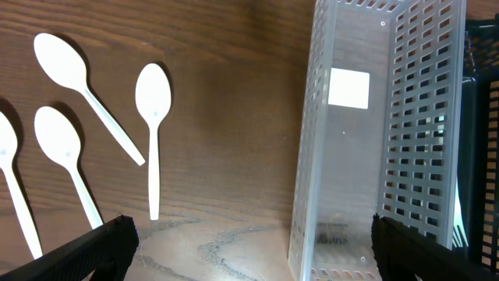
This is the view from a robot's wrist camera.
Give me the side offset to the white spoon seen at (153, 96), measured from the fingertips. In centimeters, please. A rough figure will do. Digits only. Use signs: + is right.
-11
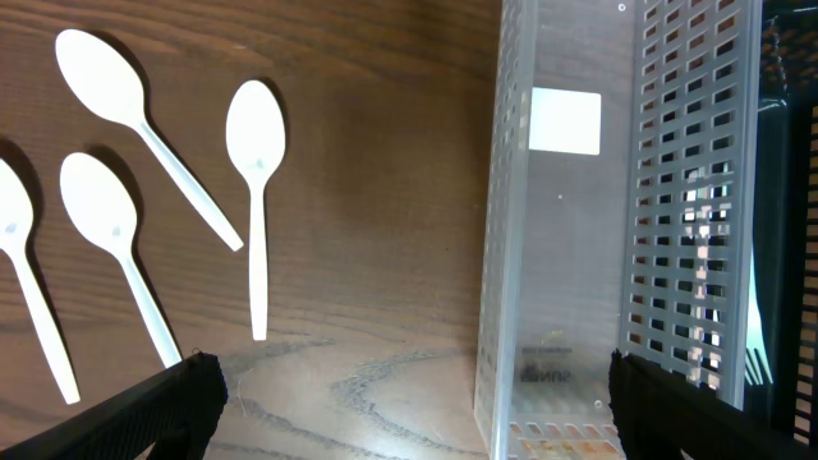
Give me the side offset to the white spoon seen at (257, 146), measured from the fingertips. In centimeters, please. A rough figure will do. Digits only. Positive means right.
-10
